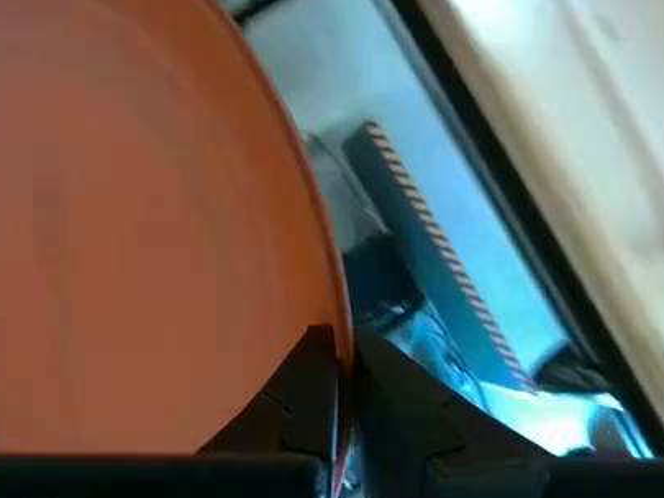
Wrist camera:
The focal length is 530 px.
Using depth, how far is point (428, 92) from point (435, 45)? Tell me briefly.

Around 1.2 inches.

Point (105, 269) is how far from the camera? Answer in a sentence.

The depth is 5.5 inches.

Estimate the distance from the camera to point (125, 81). Tell me briefly.

4.8 inches, roughly.

Estimate the distance from the camera to point (435, 45). Tell me briefly.

Estimated at 13.9 inches.

Which is farther from the spot the photo was taken from, point (328, 384) or point (627, 164)? Answer in a sentence.

Point (627, 164) lies farther out.

Please report the distance between the lens and point (277, 7). Tell me briefly.

Roughly 12.9 inches.

What's the depth to point (428, 92)? Tell me briefly.

14.5 inches from the camera.

